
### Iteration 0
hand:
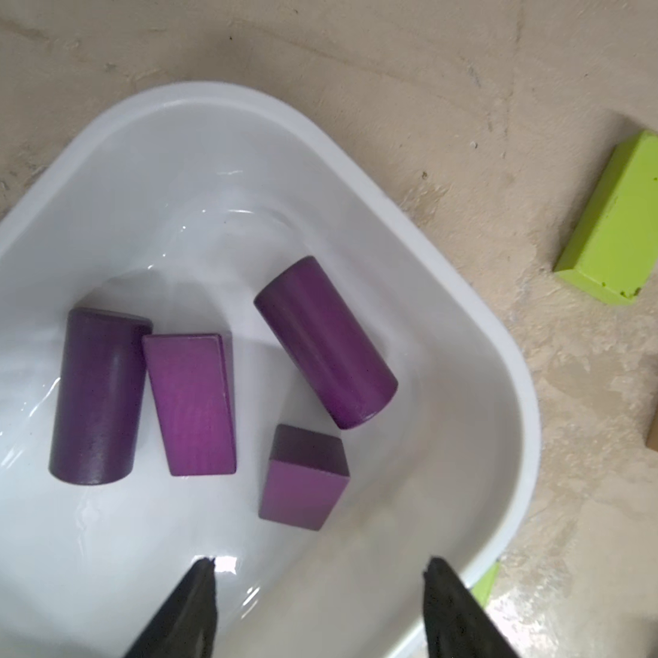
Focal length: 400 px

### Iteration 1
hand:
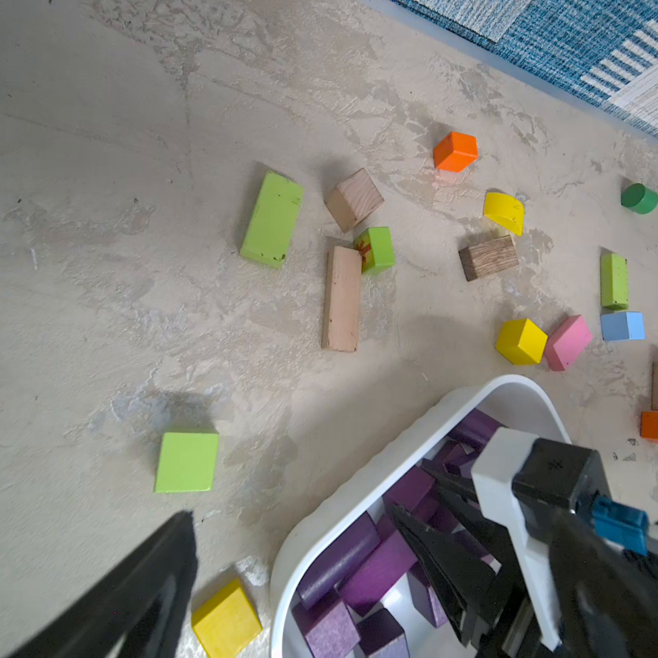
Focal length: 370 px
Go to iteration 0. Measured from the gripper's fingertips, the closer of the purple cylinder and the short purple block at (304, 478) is the short purple block.
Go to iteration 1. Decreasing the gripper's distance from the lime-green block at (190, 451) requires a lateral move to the left.
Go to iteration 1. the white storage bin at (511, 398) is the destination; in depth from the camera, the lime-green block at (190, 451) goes farther
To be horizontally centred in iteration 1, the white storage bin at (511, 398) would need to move left.
